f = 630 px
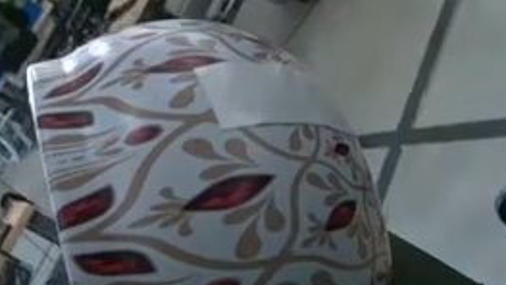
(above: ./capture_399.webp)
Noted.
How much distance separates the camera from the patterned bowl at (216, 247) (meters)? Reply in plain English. About 0.06 m from the camera.
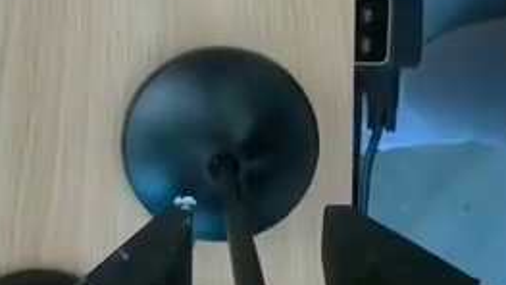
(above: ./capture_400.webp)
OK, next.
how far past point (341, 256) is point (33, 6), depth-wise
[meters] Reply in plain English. I'd say 0.11 m.
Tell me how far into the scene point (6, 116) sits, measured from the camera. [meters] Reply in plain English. Roughly 0.20 m from the viewpoint.
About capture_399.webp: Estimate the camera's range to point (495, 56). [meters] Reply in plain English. It's roughly 2.33 m from the lens.
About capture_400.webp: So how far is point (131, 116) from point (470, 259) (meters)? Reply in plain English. Estimated: 1.49 m.
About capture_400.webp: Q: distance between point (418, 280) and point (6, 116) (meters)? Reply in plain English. Roughly 0.16 m.
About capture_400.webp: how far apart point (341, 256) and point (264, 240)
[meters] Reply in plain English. Roughly 0.16 m.
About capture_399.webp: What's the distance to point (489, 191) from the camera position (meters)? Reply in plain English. It's 1.99 m away.
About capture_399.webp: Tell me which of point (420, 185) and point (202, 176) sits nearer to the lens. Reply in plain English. Point (202, 176) is in front.
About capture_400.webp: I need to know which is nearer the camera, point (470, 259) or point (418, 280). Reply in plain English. It's point (418, 280).
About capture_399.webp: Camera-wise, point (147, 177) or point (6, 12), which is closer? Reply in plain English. Point (147, 177) sits closer.
